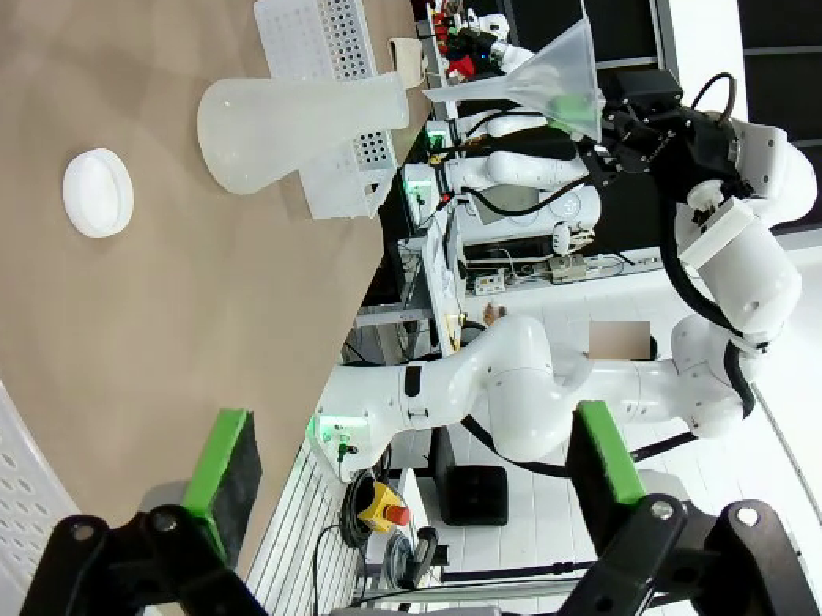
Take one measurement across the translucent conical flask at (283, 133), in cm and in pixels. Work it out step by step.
True size ≈ 15.1 cm
Edge pixels: (199, 137), (383, 130)
Apparent size = √((383 - 199)² + (137 - 130)²) = 184 px
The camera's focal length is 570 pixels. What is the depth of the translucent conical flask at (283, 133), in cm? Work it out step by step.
Depth = focal length · true size / apparent size = 570 · 15.1 / 184 = 46.8 cm
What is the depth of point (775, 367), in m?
3.154
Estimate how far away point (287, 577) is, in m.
0.712
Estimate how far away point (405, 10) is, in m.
2.286
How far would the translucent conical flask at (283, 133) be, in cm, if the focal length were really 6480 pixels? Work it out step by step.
Depth = focal length · true size / apparent size = 6480 · 15.1 / 184 = 531.8 cm
